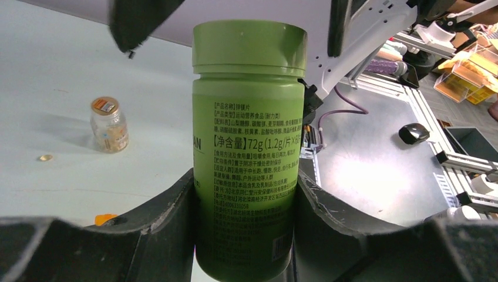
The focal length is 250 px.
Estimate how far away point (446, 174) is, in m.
0.66
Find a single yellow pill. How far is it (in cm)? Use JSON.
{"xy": [45, 157], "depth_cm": 39.6}
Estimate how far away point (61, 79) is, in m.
0.49
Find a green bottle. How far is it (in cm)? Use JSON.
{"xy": [249, 129], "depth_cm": 9.5}
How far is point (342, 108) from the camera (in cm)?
69.7
